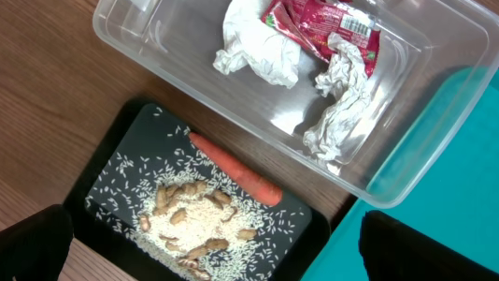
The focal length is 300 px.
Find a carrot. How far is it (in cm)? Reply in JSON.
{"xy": [260, 188], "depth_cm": 34.4}
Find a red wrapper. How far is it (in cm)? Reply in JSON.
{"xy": [306, 15], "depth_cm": 30.9}
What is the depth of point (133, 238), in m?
0.383
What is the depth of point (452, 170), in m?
0.354
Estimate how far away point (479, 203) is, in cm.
35.5
